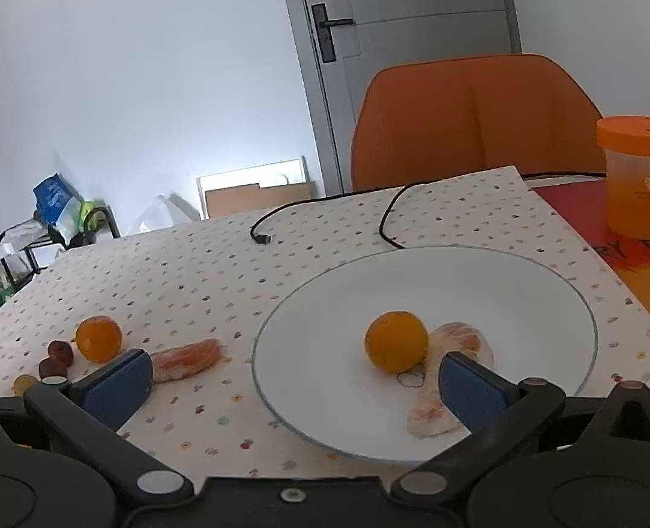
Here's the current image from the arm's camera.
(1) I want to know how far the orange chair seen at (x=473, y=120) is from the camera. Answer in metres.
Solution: 0.742 m
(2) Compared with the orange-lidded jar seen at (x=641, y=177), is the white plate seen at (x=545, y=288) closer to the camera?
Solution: Yes
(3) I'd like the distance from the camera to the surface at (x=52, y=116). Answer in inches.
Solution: 66.8 in
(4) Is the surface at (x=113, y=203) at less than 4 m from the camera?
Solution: Yes
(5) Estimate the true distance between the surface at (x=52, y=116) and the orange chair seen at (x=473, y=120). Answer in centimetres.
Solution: 182.8 cm
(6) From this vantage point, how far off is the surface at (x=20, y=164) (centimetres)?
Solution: 180.1 cm
